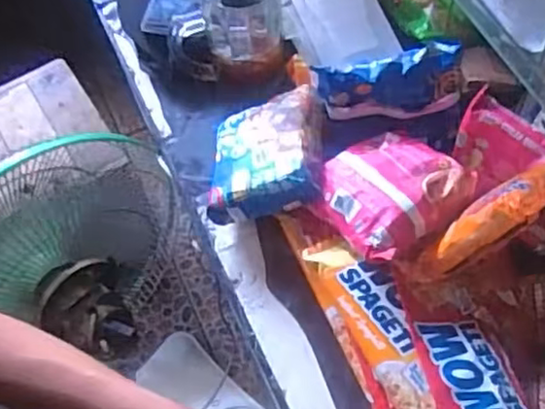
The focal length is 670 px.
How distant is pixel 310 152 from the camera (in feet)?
1.996

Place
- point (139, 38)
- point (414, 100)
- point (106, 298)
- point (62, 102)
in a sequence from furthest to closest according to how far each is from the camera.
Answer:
point (62, 102) > point (106, 298) > point (139, 38) > point (414, 100)

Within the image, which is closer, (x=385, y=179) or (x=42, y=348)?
(x=42, y=348)

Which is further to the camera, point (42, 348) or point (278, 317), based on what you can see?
point (278, 317)

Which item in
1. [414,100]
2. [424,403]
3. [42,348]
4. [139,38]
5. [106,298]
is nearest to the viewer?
[42,348]

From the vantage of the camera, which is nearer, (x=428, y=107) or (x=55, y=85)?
(x=428, y=107)

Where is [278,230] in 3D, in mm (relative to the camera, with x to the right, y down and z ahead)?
(6, 25, 630)

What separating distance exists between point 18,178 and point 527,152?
65.3cm

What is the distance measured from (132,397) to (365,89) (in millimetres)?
354

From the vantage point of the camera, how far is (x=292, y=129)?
630 mm

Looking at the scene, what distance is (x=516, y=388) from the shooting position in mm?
511

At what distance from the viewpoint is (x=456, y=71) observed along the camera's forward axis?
24.52 inches

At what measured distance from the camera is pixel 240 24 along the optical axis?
2.281 feet

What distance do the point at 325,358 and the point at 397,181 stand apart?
17.1 centimetres

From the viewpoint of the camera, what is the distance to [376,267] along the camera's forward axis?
56.3 centimetres

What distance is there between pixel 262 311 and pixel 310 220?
0.096 m

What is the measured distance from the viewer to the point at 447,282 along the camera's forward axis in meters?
0.565

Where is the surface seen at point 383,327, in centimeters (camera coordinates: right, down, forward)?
(9.1, 10.1, 53.9)

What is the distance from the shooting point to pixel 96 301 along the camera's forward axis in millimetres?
867

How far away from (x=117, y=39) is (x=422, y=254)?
1.478 ft

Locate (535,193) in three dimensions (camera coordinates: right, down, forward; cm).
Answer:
(19.1, -0.8, 46.9)

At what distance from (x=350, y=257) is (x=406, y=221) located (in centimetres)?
6.6

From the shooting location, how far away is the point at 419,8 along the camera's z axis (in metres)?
0.723
